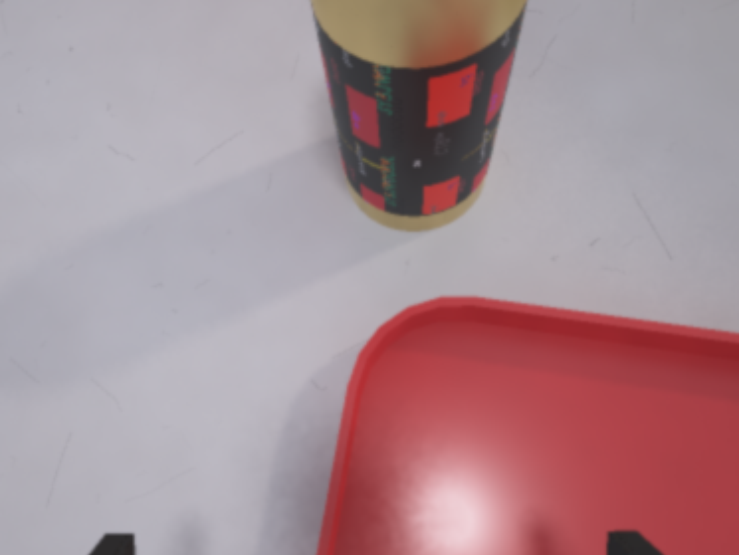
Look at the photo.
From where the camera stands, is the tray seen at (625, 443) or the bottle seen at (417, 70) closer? bottle
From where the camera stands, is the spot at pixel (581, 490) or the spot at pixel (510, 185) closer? spot at pixel (581, 490)
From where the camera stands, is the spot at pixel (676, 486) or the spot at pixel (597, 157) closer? spot at pixel (676, 486)
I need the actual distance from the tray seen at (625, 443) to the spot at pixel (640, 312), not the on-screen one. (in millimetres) 53
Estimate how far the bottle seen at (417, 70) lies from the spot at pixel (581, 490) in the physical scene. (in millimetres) 159
